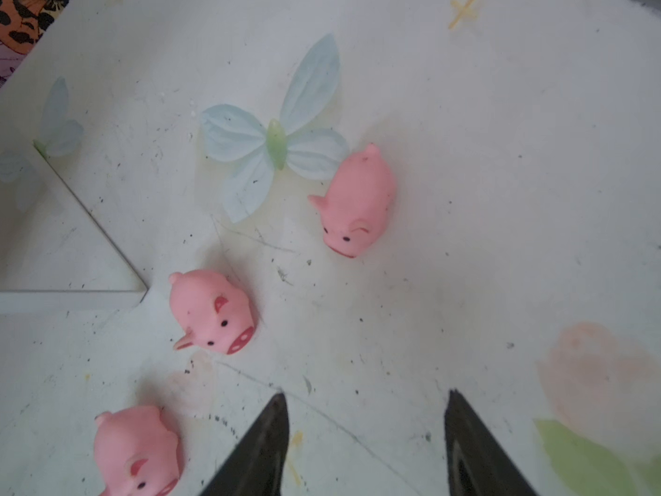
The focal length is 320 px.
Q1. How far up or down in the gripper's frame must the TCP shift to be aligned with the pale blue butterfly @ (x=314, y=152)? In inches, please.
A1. up 1.7

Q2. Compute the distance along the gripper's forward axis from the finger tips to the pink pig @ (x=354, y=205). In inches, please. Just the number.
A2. 2.7

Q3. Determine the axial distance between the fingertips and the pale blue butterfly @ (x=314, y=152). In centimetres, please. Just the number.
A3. 11.9

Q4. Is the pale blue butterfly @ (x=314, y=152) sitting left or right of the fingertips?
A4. left

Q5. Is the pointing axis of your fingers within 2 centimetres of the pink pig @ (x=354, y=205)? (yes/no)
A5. no

